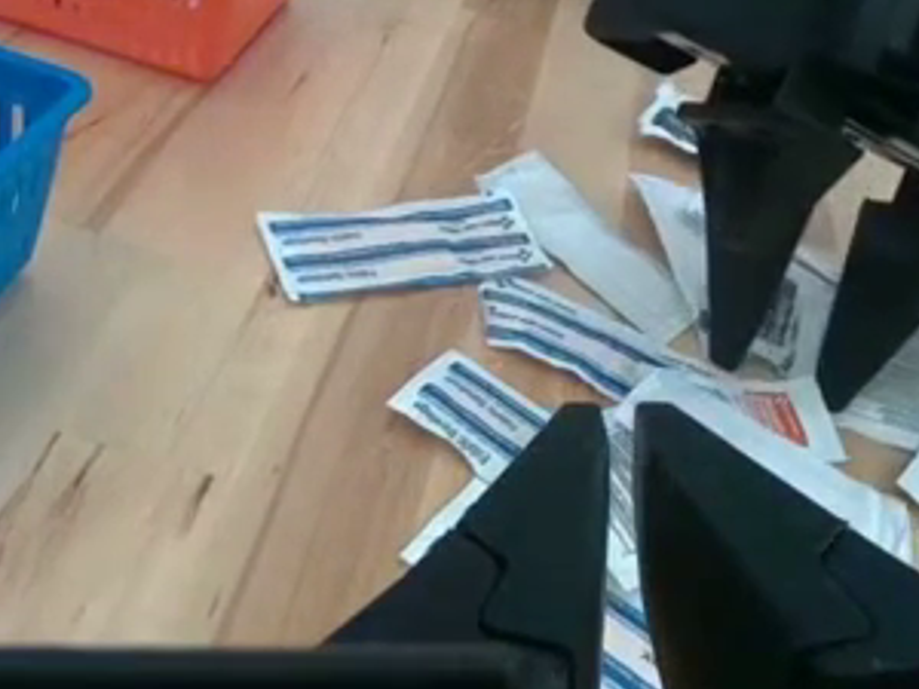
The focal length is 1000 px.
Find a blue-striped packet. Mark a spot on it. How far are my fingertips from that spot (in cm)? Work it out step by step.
Where the fingertips would meet: pixel (625, 455), depth ≈ 11.0 cm
Blue-striped packet: pixel (436, 243), depth ≈ 32.7 cm
Ahead = object depth - fingertip depth = 32.7 - 11.0 = 21.7 cm
Right of the fingertips ≈ -4.2 cm
Down from the fingertips ≈ -3.2 cm
Straight-line distance = √(ahead² + right² + down²) = √(21.7² + (-4.2)² + (-3.2)²) = 22.3 cm
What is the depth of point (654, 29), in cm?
25.8
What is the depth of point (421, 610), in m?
0.062
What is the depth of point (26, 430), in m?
0.234
